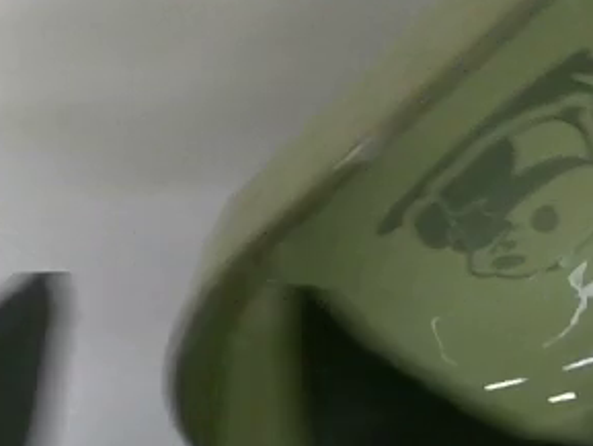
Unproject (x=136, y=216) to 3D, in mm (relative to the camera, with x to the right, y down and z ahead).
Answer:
(-58, -2, 287)

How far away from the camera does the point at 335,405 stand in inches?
3.50

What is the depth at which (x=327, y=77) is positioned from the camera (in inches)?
11.83

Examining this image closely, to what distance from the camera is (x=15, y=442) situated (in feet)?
0.343

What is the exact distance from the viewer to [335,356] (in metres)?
0.107

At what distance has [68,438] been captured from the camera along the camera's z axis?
295 mm

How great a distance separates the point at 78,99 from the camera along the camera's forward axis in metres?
0.271

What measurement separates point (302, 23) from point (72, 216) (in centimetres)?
10.8

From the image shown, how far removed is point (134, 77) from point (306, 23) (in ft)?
0.216

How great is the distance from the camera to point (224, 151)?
29.3cm

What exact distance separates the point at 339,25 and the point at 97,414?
0.170m

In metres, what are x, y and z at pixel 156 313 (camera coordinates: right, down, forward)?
(-0.052, 0.034, 0.297)

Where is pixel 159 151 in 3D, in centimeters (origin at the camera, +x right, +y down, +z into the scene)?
(-4.9, -2.6, 28.4)

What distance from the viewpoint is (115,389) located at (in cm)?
29.8

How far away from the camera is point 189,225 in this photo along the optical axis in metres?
0.294
